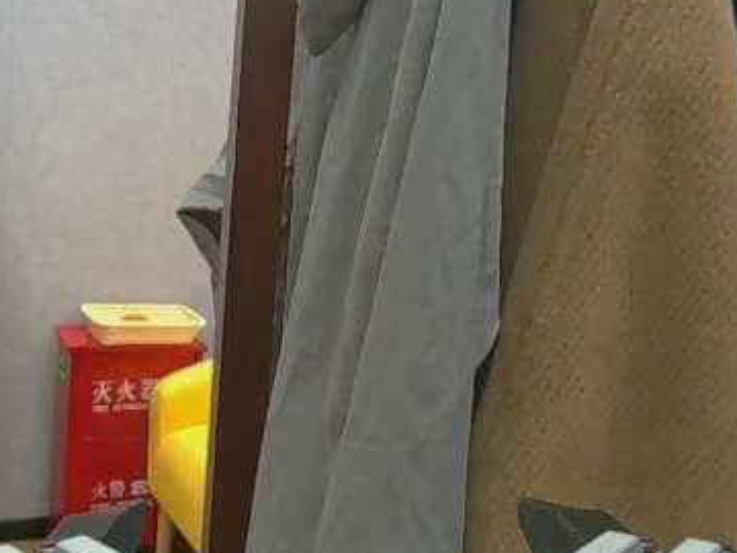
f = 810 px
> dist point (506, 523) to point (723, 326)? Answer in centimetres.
13.0 cm
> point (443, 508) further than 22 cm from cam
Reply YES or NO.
YES
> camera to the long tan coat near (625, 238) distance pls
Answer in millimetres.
380 mm
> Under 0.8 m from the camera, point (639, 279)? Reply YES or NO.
YES
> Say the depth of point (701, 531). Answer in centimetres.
35.5 cm
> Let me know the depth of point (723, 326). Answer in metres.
0.365 m
